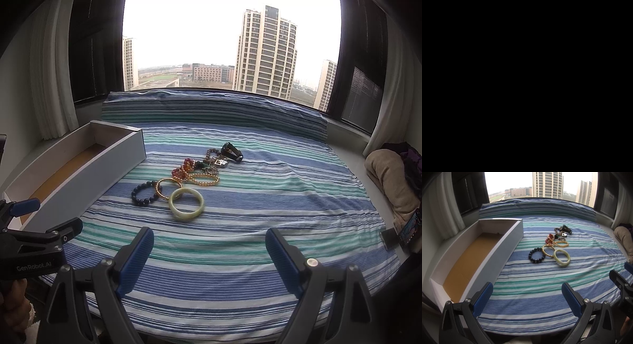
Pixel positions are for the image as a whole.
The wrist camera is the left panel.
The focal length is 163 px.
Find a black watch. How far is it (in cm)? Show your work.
Location: (232, 152)
Opposite edges: (221, 146), (242, 157)
Apparent size = sqrt((242 - 221)^2 + (157 - 146)^2) = 24 px
Real size: about 7.1 cm
Depth = focal length * real size / apparent size = 163 * 7.1 / 24 = 48.2 cm
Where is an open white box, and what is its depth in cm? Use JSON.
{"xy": [87, 174], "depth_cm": 29.2}
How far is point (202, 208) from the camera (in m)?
0.345
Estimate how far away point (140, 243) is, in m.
0.090
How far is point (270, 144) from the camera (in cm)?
59.8
